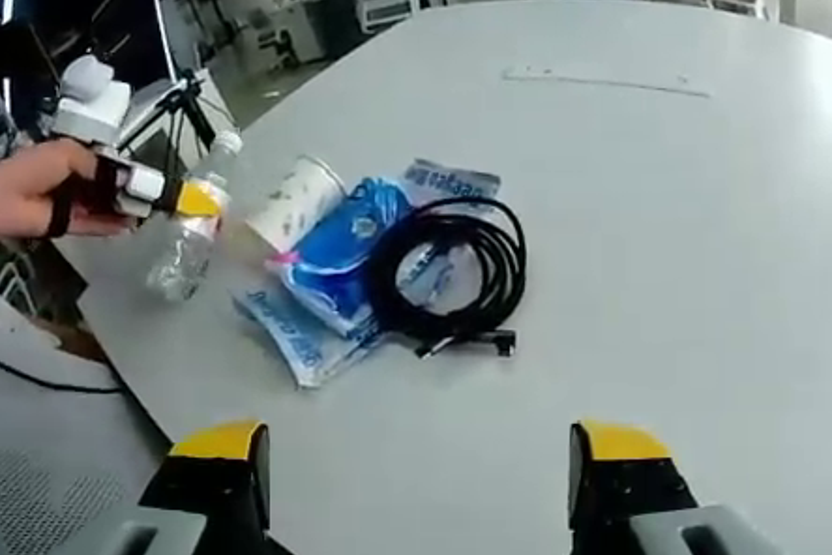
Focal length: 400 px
<question>Which way, leftward or rightward in the camera's view, must the bottle at (175, 276) be slid to knock into the white paper cup?</question>
<answer>rightward</answer>
<question>In pixel coordinates, is x of the white paper cup minus x of the bottle at (175, 276) negative or positive?</question>
<answer>positive</answer>
<question>A graduated filter darkens the photo progressively toward its bottom edge. Which of the white paper cup or the bottle at (175, 276) gets darkened more?</question>
<answer>the bottle</answer>
